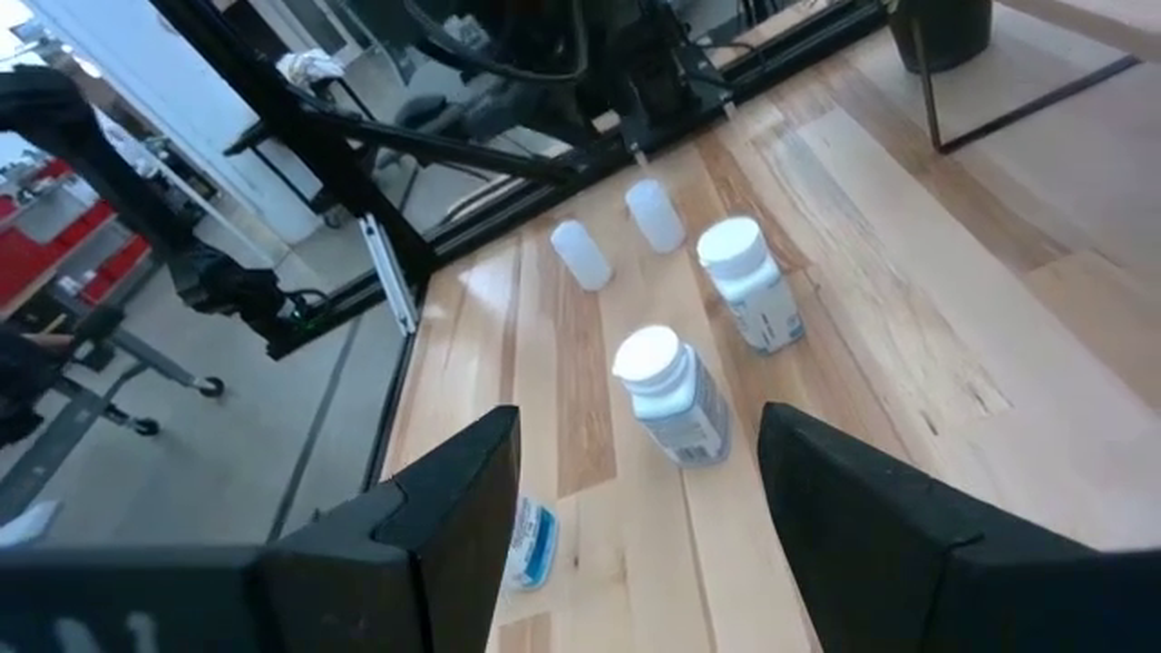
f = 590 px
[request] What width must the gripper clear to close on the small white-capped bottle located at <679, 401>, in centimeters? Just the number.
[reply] 5
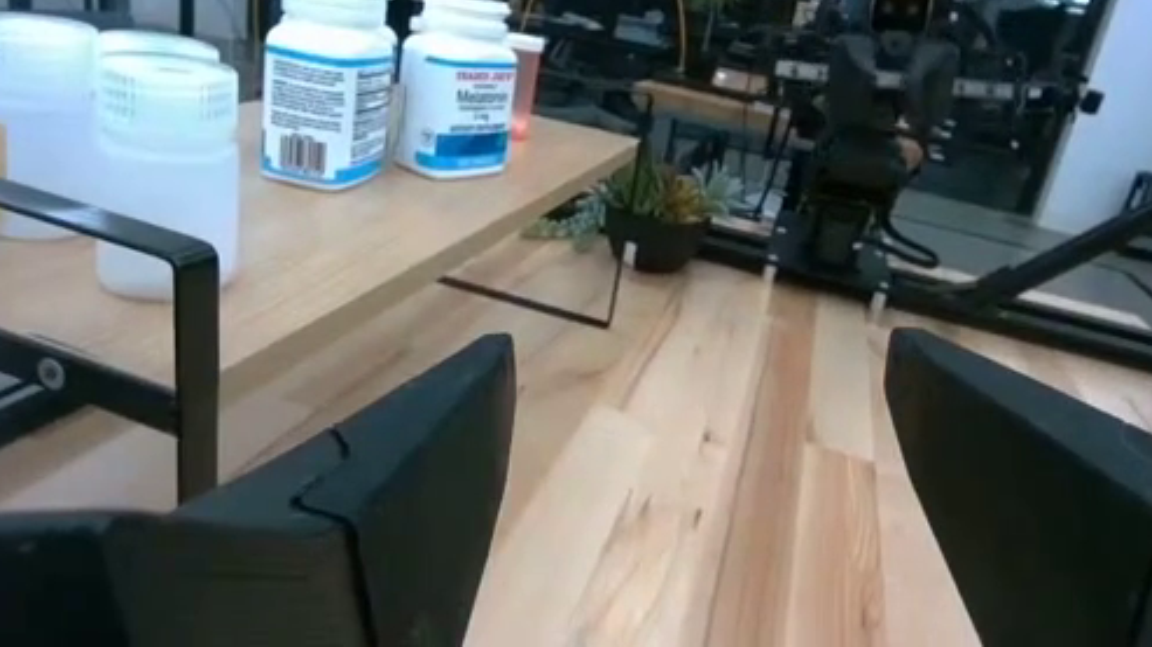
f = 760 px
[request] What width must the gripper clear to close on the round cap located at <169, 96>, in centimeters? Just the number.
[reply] 2
